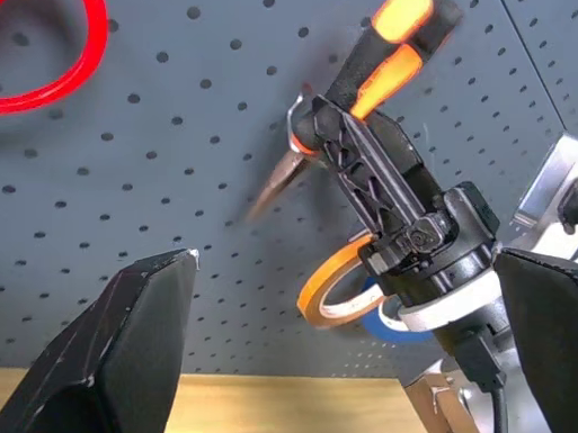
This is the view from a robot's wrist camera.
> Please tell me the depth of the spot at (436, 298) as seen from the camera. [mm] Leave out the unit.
174
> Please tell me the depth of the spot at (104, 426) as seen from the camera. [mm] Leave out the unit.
65
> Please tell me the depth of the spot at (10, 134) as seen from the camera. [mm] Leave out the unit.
203
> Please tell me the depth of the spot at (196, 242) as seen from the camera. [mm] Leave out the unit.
293
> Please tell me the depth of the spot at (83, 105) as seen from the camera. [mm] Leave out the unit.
210
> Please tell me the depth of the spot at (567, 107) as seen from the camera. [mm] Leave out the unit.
360
